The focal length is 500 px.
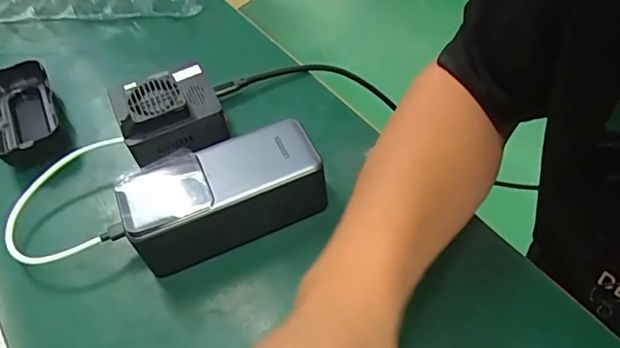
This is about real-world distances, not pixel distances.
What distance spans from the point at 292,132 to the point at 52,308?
19.2 centimetres

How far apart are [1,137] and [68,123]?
0.165ft

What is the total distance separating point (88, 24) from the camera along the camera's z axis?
20.93 inches

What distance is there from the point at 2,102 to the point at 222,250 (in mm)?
256

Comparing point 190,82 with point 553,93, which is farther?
point 190,82

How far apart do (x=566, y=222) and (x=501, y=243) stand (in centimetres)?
4.5

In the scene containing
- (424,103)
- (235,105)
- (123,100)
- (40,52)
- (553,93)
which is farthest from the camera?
(40,52)

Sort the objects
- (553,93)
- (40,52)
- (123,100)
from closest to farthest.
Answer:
1. (553,93)
2. (123,100)
3. (40,52)

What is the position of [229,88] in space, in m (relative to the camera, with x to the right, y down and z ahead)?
(-0.068, -0.073, 0.437)

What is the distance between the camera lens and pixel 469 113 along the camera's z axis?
1.025 ft

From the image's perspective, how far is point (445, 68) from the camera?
1.129 ft

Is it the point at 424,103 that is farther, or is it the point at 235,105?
the point at 235,105

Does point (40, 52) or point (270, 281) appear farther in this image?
point (40, 52)

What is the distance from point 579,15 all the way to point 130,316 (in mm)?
314

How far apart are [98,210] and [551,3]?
338 mm

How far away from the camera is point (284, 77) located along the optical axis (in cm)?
44.8

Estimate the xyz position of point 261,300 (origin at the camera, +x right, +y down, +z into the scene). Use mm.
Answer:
(-32, 84, 333)

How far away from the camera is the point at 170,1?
52.0 cm

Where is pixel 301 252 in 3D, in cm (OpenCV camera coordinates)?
(-0.6, 5.5, 35.3)

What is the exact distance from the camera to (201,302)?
1.089 ft

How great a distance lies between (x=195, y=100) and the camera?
0.403 metres

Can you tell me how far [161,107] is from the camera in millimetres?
384

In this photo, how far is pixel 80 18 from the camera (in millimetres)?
535
